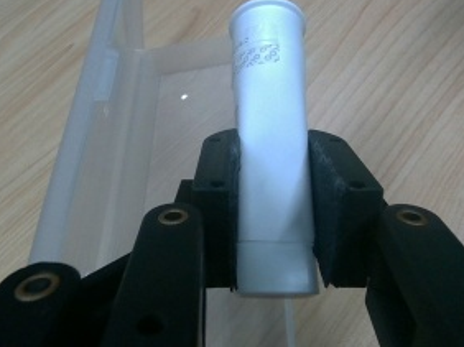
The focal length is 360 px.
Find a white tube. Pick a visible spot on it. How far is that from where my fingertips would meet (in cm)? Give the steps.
Where the fingertips would meet: pixel (269, 173), depth ≈ 11.4 cm
White tube: pixel (269, 115), depth ≈ 10.1 cm
Forward = object depth - fingertip depth = 10.1 - 11.4 = -1.3 cm
Right of the fingertips ≈ -0.1 cm
Down from the fingertips ≈ -1.7 cm
Straight-line distance = √(forward² + right² + down²) = √((-1.3)² + (-0.1)² + (-1.7)²) = 2.1 cm
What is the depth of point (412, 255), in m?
0.061
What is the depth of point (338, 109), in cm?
18.2
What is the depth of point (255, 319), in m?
0.140
